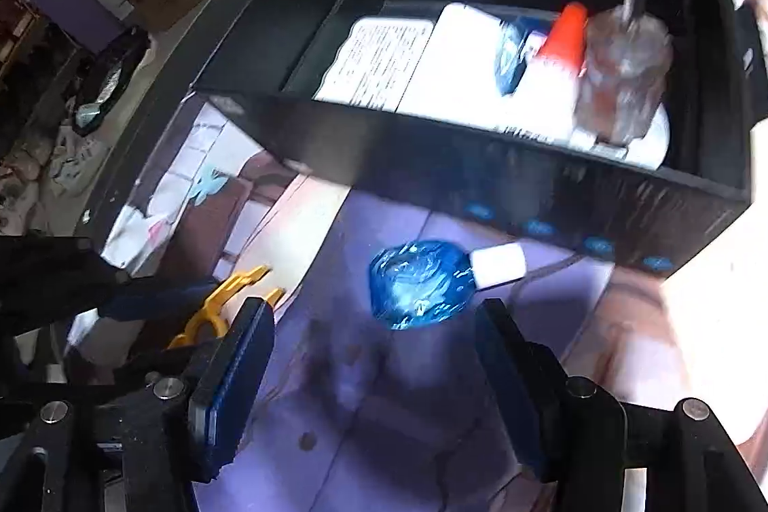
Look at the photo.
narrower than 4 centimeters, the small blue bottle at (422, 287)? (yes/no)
Yes.
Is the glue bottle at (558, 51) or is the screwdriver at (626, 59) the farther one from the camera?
glue bottle
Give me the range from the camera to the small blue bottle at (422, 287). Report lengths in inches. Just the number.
5.6
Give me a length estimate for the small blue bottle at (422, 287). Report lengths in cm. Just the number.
5.6
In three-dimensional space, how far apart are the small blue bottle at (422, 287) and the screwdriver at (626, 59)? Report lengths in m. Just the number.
0.098
